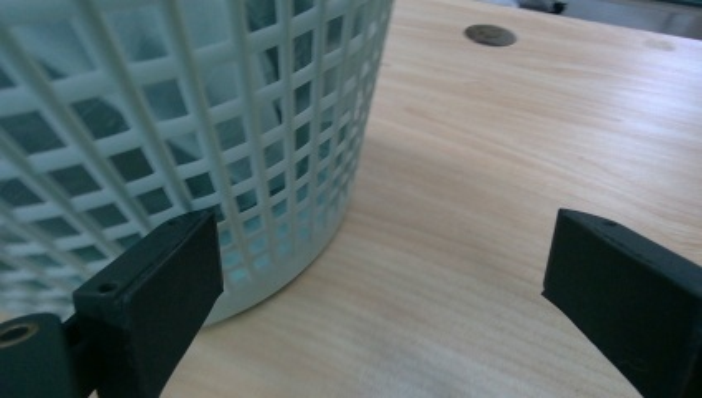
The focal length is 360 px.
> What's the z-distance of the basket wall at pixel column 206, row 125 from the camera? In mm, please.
About 77 millimetres
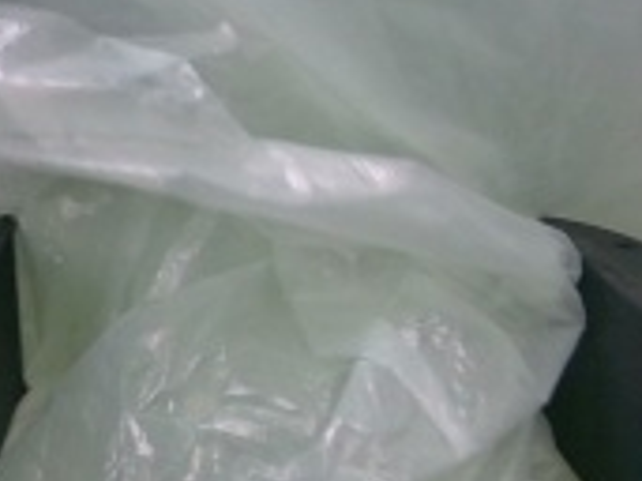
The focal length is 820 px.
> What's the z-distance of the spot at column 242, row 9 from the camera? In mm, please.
About 82 millimetres
